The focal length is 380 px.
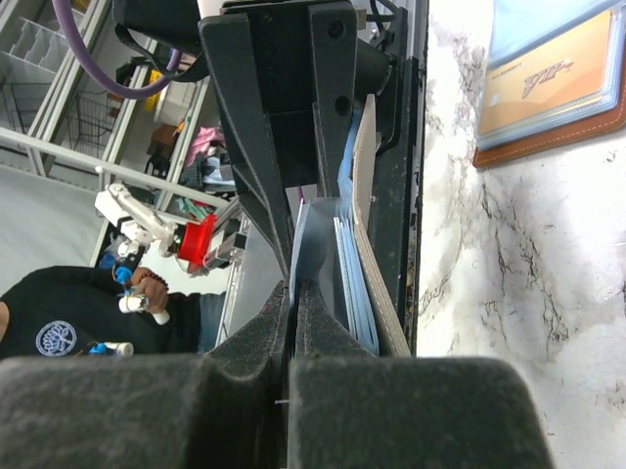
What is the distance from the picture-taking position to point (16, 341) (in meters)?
0.915

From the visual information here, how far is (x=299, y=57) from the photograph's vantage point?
7.31 inches

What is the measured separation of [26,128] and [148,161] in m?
0.611

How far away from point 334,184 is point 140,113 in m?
2.434

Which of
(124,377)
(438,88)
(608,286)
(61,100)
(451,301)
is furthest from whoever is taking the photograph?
(61,100)

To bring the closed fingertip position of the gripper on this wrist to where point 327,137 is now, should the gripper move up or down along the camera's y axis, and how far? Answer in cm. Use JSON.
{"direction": "up", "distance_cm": 6.6}

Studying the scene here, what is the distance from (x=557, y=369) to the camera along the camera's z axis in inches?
8.07

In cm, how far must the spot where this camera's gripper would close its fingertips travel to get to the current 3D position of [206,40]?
11.3

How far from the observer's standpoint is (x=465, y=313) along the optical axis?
0.271 m

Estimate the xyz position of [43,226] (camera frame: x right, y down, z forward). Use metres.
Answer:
(-1.655, -0.068, 2.300)

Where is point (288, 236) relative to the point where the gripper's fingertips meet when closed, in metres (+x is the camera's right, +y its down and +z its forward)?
(-0.007, -0.020, 0.029)

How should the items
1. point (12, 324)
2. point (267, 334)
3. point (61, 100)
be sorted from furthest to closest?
point (61, 100), point (12, 324), point (267, 334)

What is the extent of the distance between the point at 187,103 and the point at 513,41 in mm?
2217

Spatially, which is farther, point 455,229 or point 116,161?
point 116,161

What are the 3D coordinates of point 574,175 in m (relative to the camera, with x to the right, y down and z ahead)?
(0.154, -0.037, 0.226)

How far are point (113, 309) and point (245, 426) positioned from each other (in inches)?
45.87

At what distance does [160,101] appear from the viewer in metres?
2.158

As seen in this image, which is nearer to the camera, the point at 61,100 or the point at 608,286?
the point at 608,286

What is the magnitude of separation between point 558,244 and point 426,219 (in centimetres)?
12.2

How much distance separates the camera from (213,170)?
2120mm

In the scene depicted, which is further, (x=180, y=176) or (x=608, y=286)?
(x=180, y=176)

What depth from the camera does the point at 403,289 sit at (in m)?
0.343

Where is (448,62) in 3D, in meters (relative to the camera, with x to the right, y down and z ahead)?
(0.128, -0.170, 0.369)

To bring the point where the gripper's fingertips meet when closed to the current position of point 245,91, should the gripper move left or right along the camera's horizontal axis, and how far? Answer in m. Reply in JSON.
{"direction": "left", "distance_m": 0.026}

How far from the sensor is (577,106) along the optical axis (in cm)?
22.3

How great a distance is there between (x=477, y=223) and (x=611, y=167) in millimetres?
91

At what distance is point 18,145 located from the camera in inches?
73.88
